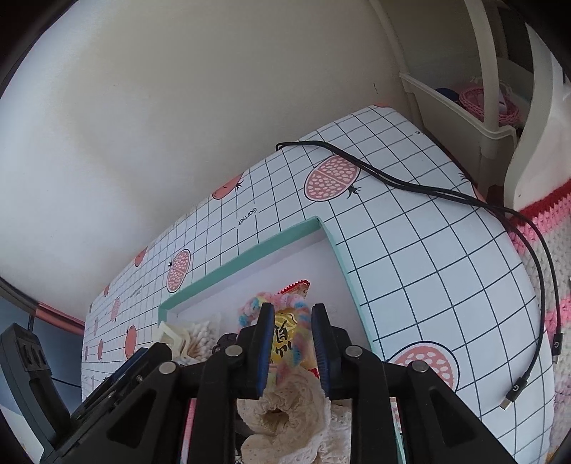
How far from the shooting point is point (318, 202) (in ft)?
0.731

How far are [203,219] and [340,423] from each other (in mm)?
326

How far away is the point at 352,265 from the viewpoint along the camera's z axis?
0.176m

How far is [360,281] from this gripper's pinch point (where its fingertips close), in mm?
67

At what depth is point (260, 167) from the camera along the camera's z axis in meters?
0.307

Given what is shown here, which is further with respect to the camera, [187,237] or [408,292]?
[187,237]

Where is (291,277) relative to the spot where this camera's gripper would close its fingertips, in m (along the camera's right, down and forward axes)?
(0.000, -0.014, 0.065)

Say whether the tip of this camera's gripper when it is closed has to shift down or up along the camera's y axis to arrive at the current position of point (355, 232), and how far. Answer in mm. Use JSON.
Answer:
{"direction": "up", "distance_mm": 54}

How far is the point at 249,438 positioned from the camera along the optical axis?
0.349ft

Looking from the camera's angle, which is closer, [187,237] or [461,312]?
[461,312]

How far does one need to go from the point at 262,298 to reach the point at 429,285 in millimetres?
122

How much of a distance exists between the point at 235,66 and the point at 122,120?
0.732 ft

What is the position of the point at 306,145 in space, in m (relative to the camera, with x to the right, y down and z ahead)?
(0.023, -0.146, 0.274)

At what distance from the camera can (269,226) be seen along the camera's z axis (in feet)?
0.800

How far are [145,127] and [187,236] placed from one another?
0.735 ft

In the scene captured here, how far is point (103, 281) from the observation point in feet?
2.114

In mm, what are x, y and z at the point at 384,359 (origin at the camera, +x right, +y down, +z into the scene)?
(67, 75, 131)

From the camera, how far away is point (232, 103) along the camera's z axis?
294 mm

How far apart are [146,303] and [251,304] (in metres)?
0.303

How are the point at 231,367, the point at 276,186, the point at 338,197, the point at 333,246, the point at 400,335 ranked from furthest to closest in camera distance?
1. the point at 276,186
2. the point at 338,197
3. the point at 333,246
4. the point at 400,335
5. the point at 231,367

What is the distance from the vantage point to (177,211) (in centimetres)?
46.0

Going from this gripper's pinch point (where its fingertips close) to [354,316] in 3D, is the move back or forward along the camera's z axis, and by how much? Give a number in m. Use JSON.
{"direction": "forward", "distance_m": 0.023}

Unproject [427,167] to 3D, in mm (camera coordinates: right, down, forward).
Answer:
(134, -83, 172)

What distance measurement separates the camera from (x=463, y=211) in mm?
139

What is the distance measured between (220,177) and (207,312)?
11.39 inches

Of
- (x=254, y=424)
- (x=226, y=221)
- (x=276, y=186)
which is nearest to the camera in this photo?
(x=254, y=424)

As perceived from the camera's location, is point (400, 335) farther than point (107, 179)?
No
